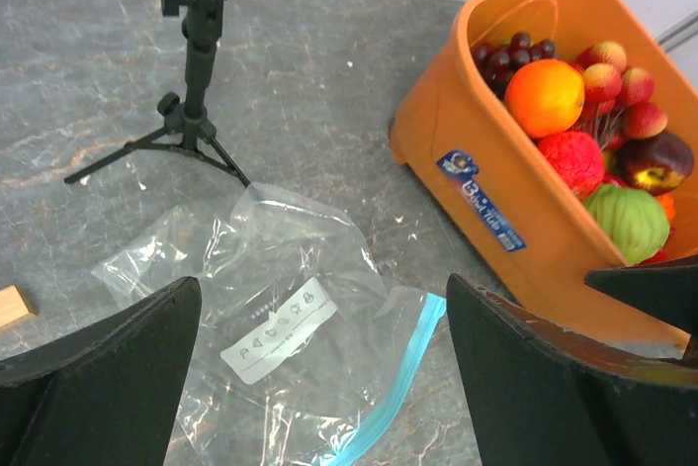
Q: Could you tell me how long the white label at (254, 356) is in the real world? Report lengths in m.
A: Approximately 0.112 m
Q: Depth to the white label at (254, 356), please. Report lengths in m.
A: Approximately 0.382 m
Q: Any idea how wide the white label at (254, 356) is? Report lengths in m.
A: Approximately 0.037 m
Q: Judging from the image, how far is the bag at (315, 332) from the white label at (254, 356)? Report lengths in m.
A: Approximately 0.063 m
